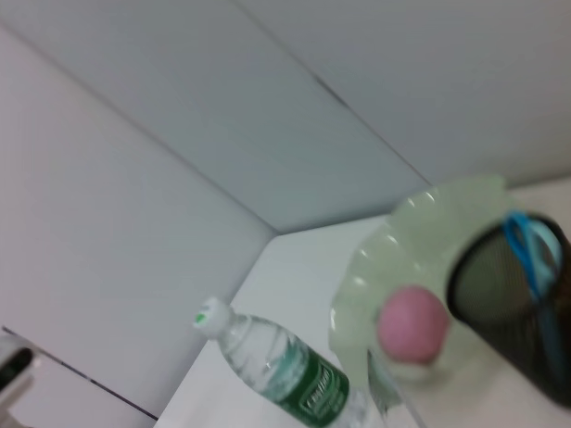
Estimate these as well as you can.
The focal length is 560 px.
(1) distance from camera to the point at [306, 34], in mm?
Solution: 540 mm
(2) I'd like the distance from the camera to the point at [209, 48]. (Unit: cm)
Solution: 63.7 cm
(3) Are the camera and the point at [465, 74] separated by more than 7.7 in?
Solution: Yes
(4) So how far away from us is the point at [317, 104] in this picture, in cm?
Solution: 62.3 cm
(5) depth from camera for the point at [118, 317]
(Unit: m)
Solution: 0.883 m
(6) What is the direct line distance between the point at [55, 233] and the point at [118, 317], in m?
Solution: 0.159 m
